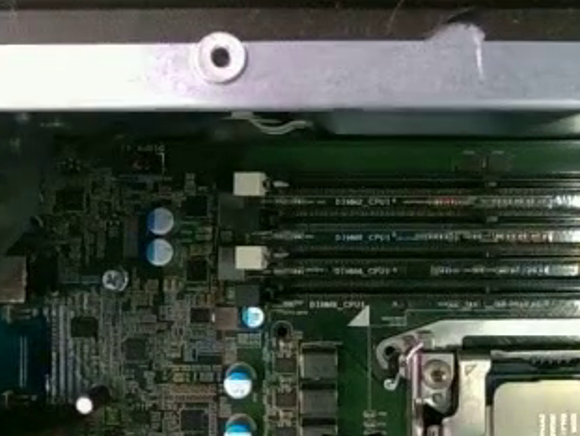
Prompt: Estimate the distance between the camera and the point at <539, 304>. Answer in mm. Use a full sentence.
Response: The camera is separated from the point at <539, 304> by 217 mm.

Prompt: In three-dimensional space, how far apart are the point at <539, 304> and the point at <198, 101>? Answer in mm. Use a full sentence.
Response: From the point at <539, 304> to the point at <198, 101> it is 171 mm.

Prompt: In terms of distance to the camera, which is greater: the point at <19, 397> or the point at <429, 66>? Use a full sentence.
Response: Comparing how far the point at <19, 397> and the point at <429, 66> are from the camera, the farther is the point at <19, 397>.

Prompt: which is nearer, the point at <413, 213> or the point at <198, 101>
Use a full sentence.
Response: When the point at <413, 213> and the point at <198, 101> are compared by distance to the camera, the closer is the point at <198, 101>.

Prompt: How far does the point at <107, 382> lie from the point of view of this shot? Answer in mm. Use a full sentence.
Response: The point at <107, 382> is at a depth of 222 mm.

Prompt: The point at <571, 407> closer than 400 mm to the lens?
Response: Yep

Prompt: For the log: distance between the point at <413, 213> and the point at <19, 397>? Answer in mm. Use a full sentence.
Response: Going straight from the point at <413, 213> to the point at <19, 397> covers 126 mm.

